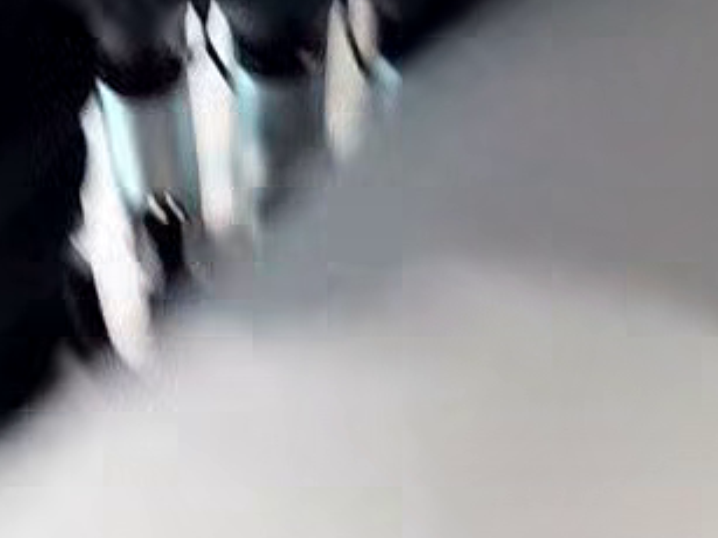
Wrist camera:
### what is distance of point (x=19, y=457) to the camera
Approximately 108 millimetres.

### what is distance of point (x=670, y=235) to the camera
Approximately 109 millimetres.

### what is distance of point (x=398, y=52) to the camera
Approximately 133 millimetres.

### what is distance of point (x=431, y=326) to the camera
Approximately 99 millimetres.

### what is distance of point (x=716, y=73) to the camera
Approximately 126 millimetres.

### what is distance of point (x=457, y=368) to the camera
Approximately 101 millimetres.

